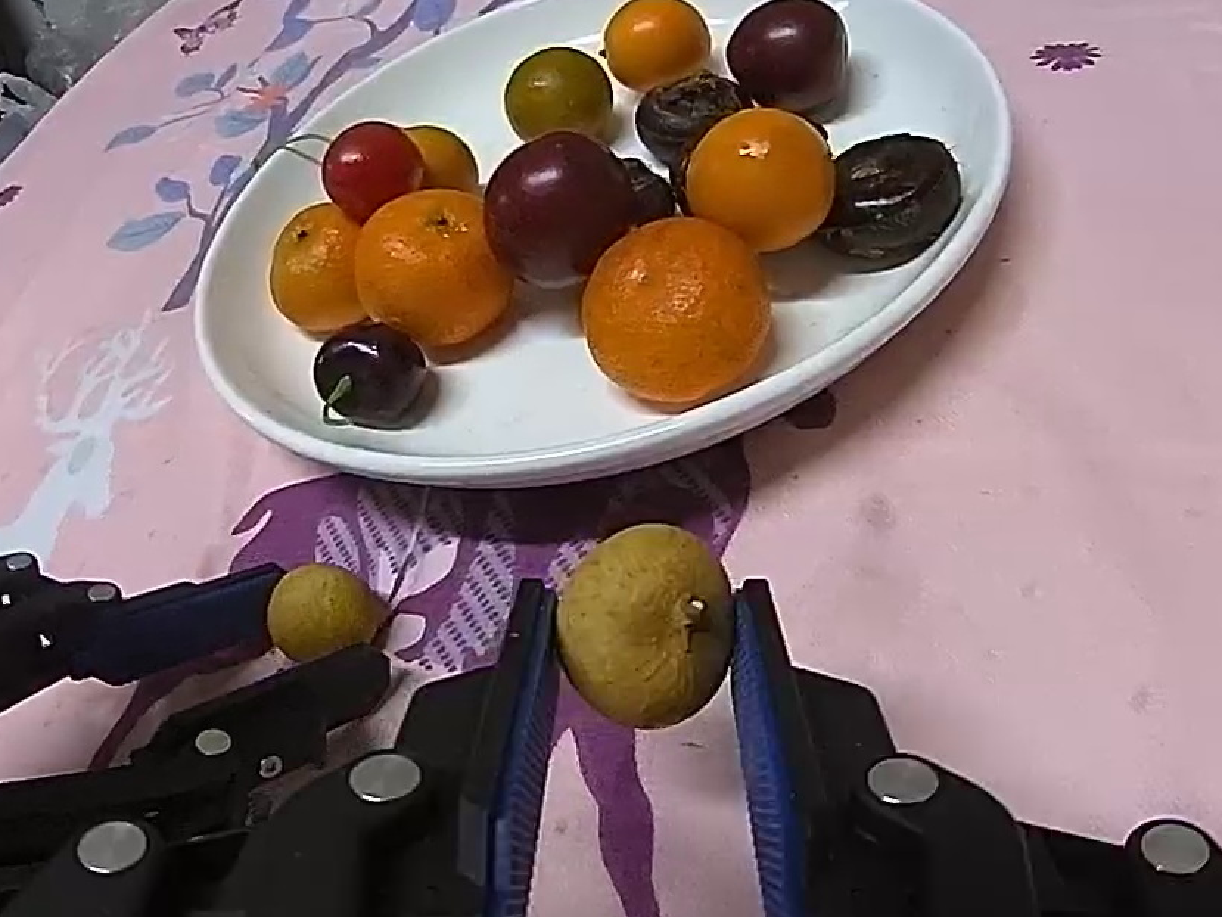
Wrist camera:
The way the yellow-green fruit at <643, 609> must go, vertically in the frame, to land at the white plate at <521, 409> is up.
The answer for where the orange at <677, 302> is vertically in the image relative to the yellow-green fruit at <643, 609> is up.
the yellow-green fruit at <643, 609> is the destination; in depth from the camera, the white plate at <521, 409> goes closer
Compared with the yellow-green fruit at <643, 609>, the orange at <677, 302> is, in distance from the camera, farther.
